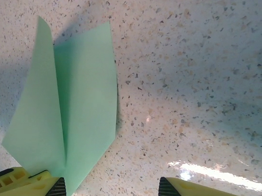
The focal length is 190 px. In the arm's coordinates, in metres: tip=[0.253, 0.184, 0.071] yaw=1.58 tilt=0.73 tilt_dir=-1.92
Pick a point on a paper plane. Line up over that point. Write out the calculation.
Paper plane: at (70, 124)
Where the gripper would land: (167, 147)
Error right in the picture ≈ -0.116 m
Error up in the picture ≈ -0.002 m
Picture right, in the arm's axes = (cos(yaw), sin(yaw)) = (cos(1.58), sin(1.58)) = (-0.009, 1.000)
Picture up, in the arm's axes = (-sin(yaw), cos(yaw)) = (-1.000, -0.009)
Move = error right × picture right + error up × picture up = -0.116 × (-0.009, 1.000) + (-0.002) × (-1.000, -0.009) = (0.003, -0.116) m
Goal = tip + move = (0.253, 0.184) + (0.003, -0.116) = (0.256, 0.068) m
Distance to move = √(0.003² + (-0.116)²) = 0.116 m
Lined up before the move (within 0.02 m)? 0.116 ≥ 0.02, so no
